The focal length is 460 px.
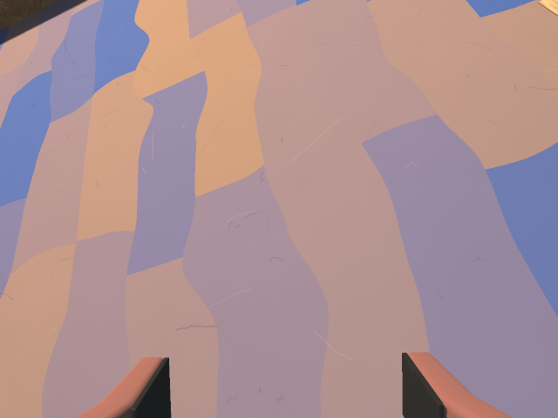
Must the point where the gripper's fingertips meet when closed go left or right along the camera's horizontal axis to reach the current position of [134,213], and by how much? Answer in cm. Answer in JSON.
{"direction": "left", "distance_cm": 9.5}

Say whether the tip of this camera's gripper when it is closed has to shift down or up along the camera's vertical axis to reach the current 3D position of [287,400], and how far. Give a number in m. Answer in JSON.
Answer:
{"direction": "down", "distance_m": 0.032}

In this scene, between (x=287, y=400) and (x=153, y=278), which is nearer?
(x=287, y=400)

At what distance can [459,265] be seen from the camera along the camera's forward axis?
0.203 m

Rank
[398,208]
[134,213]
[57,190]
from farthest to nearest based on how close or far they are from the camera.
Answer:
[57,190]
[134,213]
[398,208]

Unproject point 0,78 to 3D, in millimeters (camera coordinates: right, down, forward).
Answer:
(-291, -136, 483)

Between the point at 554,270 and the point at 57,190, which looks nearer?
the point at 554,270

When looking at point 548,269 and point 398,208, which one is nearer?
point 548,269

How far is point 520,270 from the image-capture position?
0.632 ft

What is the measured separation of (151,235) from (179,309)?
0.058 m

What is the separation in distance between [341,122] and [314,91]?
3.6 centimetres

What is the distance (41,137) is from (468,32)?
337 mm

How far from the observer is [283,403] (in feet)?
0.656

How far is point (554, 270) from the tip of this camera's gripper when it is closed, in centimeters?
12.5

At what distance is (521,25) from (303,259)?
0.595 feet

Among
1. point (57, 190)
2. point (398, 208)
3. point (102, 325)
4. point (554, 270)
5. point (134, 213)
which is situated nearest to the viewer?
point (554, 270)

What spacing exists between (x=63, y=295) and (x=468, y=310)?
23.0 cm

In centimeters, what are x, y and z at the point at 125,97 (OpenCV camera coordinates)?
(-12.5, -9.0, 37.5)

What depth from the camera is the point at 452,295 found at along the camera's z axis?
19.8cm

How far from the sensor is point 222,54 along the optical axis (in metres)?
0.356

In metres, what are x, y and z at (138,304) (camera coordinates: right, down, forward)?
(-0.079, 0.053, 0.258)

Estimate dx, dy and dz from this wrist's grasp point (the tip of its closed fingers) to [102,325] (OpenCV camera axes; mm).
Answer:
(-101, 14, 126)

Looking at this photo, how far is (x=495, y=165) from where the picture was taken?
0.729 feet

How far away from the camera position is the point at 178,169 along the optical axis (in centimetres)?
30.5

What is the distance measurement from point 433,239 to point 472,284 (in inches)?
1.06

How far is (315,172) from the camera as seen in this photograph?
26.1cm

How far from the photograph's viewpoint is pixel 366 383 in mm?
192
